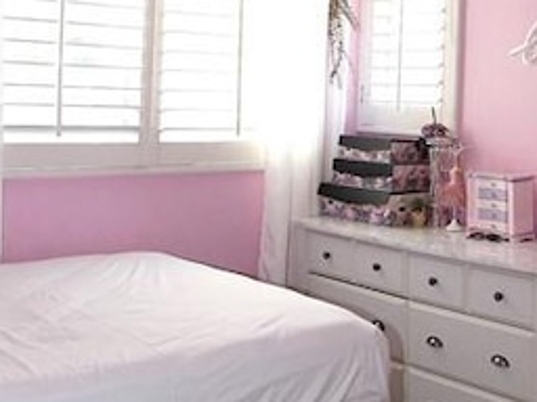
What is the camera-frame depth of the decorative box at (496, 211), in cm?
349.1
